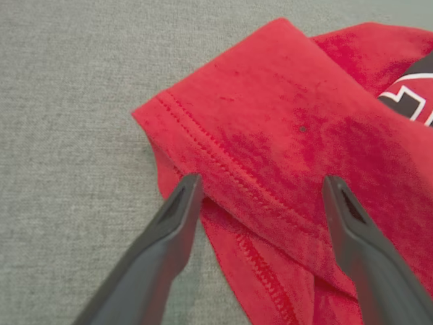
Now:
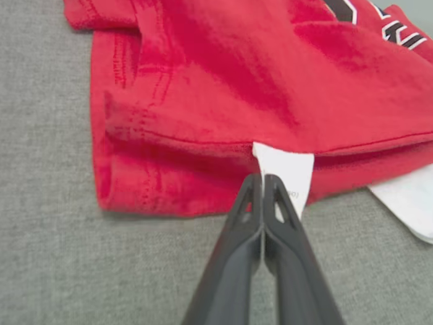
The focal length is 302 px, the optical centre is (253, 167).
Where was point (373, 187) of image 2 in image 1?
out of view
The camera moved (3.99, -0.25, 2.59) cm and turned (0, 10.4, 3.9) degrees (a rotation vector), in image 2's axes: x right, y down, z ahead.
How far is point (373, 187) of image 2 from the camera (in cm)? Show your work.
Match in image 1: out of view, so can't triangulate
Depth ≈ 16.4 cm
